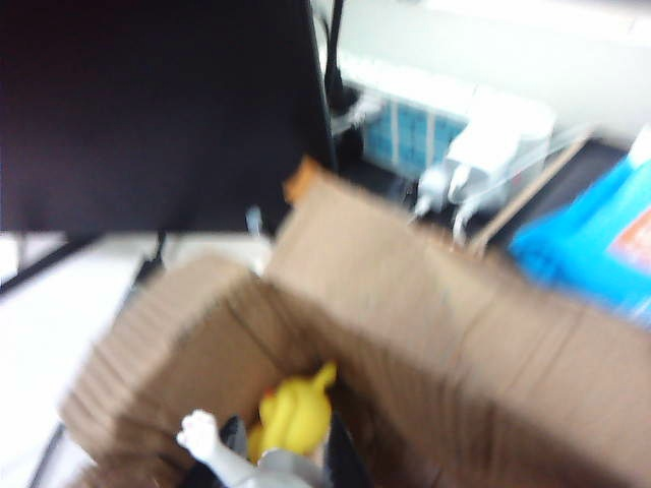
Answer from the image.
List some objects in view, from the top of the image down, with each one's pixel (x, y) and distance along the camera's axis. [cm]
- black monitor: [116, 115]; 30.3 cm
- white power strip: [413, 118]; 42.7 cm
- white power adapter: [480, 157]; 36.5 cm
- blue plastic package: [597, 247]; 18.4 cm
- cardboard box: [456, 369]; 15.9 cm
- yellow plush toy: [295, 417]; 23.4 cm

